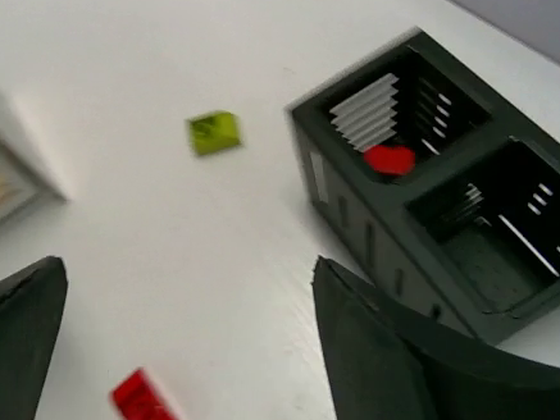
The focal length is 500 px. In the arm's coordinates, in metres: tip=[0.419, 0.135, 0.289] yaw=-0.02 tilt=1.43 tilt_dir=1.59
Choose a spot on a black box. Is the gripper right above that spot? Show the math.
Black box: pixel (499, 231)
Spot straight below the gripper: (293, 415)
Error right in the picture ≈ 0.167 m
Error up in the picture ≈ 0.119 m
Picture right, in the arm's axes = (cos(yaw), sin(yaw)) = (cos(-0.02), sin(-0.02)) = (1.000, -0.020)
Picture up, in the arm's axes = (-sin(yaw), cos(yaw)) = (0.020, 1.000)
Move = error right × picture right + error up × picture up = 0.167 × (1.000, -0.020) + 0.119 × (0.020, 1.000) = (0.169, 0.116) m
Goal = tip + move = (0.419, 0.135) + (0.169, 0.116) = (0.588, 0.251) m
Length of the move = √(0.169² + 0.116²) = 0.205 m
Lined up (within 0.02 m)? 0.205 ≥ 0.02, so no
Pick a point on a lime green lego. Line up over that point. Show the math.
Lime green lego: pixel (214, 132)
Spot straight below the gripper: (293, 415)
Error right in the picture ≈ -0.054 m
Error up in the picture ≈ 0.260 m
Picture right, in the arm's axes = (cos(yaw), sin(yaw)) = (cos(-0.02), sin(-0.02)) = (1.000, -0.020)
Picture up, in the arm's axes = (-sin(yaw), cos(yaw)) = (0.020, 1.000)
Move = error right × picture right + error up × picture up = -0.054 × (1.000, -0.020) + 0.260 × (0.020, 1.000) = (-0.049, 0.261) m
Goal = tip + move = (0.419, 0.135) + (-0.049, 0.261) = (0.370, 0.396) m
Length of the move = √((-0.049)² + 0.261²) = 0.266 m
Lined up before the move (within 0.02 m)? 0.266 ≥ 0.02, so no
